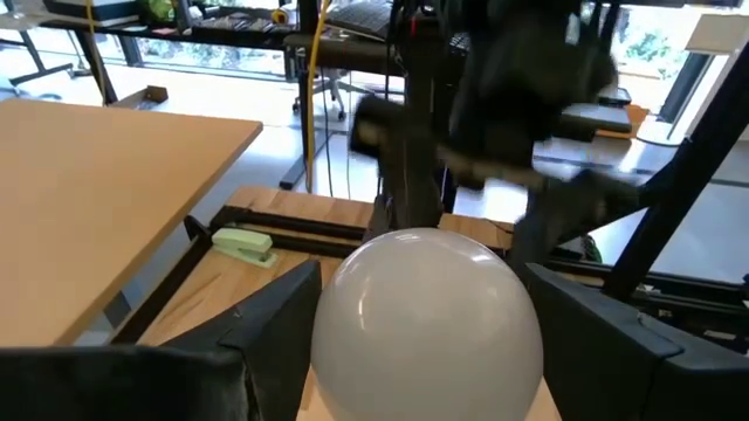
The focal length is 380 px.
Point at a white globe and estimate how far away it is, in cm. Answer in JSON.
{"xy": [427, 322], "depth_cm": 8.2}
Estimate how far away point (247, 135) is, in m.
0.924
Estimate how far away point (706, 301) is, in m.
0.636
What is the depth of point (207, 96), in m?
2.788
